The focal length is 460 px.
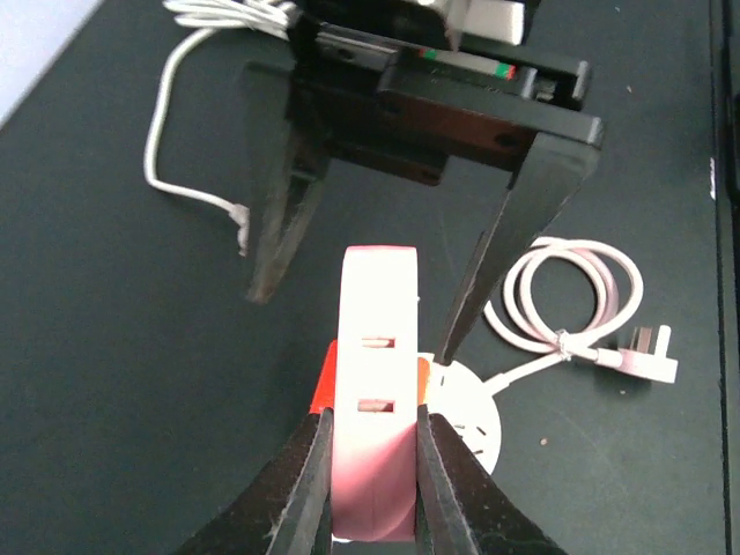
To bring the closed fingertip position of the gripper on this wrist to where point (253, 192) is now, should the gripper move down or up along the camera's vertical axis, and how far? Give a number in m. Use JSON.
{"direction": "up", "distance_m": 0.063}

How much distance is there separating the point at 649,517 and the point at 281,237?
0.30 meters

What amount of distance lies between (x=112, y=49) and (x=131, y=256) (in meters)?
0.30

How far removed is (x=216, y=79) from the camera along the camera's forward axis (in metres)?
0.49

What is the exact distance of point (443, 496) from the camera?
0.204ft

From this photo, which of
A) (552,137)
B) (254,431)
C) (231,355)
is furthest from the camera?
(231,355)

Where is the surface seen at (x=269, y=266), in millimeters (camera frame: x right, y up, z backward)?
(-36, 5, -163)

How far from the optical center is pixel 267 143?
0.15 meters

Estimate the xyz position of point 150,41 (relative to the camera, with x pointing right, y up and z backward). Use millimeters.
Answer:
(-261, 284, -531)

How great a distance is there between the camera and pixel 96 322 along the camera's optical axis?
377mm

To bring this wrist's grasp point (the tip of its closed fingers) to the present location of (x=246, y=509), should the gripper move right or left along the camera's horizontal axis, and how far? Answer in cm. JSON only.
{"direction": "left", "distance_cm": 1.7}

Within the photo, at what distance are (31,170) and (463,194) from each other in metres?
0.43

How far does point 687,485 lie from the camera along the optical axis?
29.4 centimetres

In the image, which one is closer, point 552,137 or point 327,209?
point 552,137

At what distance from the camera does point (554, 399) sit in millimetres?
324

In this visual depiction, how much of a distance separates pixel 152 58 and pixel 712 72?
23.55 inches

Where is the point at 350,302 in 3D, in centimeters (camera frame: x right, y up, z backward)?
(-0.4, -0.5, -9.6)

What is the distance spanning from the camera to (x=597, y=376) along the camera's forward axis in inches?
12.93

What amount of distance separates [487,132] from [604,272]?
10.05 inches

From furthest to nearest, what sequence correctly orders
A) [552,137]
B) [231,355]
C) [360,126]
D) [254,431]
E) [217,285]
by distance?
[217,285] → [231,355] → [254,431] → [360,126] → [552,137]

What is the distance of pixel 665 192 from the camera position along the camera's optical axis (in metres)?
0.39

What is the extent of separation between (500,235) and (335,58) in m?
0.08

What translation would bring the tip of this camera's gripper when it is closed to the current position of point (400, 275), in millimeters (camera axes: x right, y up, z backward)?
(6, 34, -3)

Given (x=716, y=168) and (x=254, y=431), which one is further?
(x=716, y=168)

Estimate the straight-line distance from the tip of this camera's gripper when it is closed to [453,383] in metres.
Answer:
0.22

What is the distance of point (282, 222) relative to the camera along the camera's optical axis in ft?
0.55
